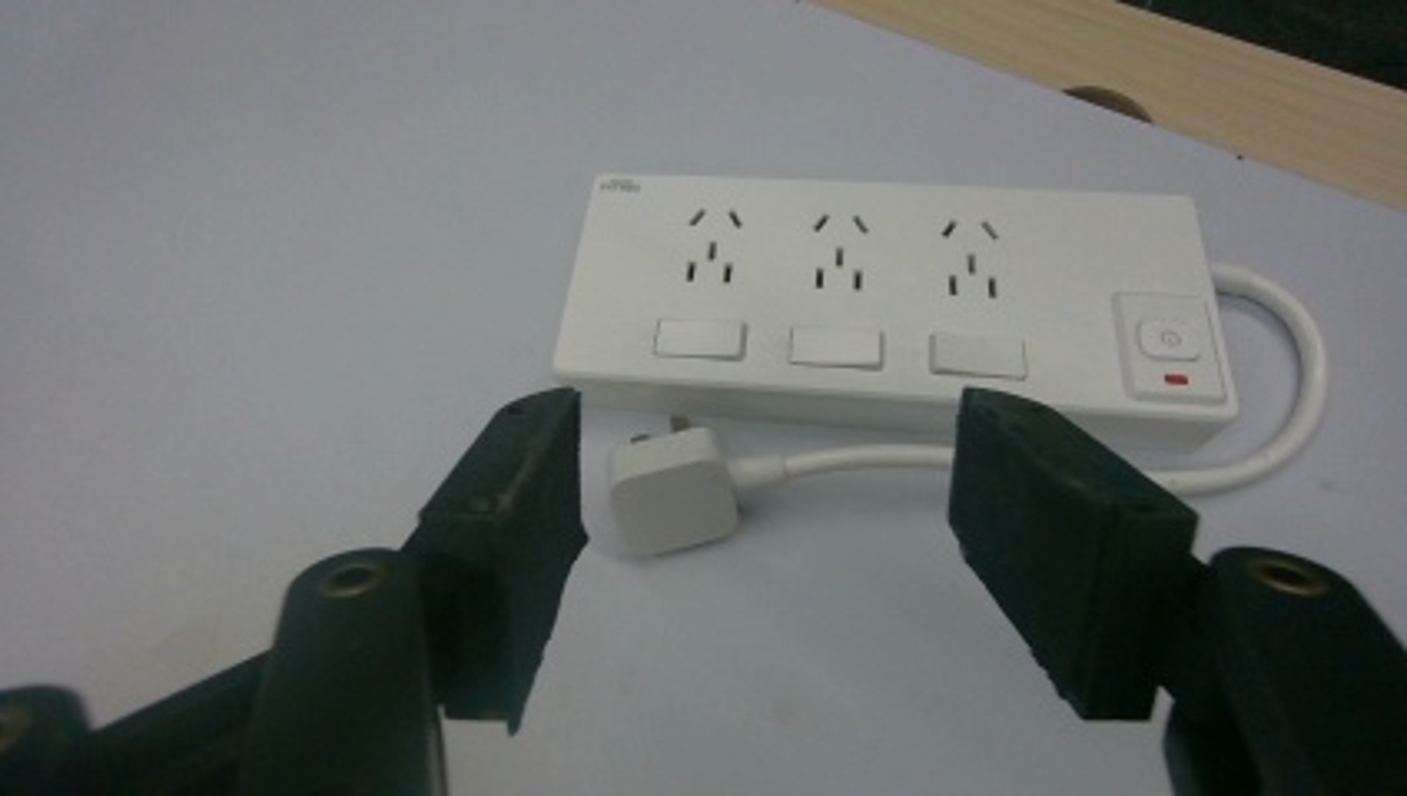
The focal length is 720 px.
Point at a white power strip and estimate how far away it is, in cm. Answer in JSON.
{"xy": [890, 306], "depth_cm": 23.7}
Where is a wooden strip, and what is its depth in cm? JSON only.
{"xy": [1163, 77], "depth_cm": 33.3}
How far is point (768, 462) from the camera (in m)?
0.219
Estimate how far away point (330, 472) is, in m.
0.254
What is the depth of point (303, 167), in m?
0.321
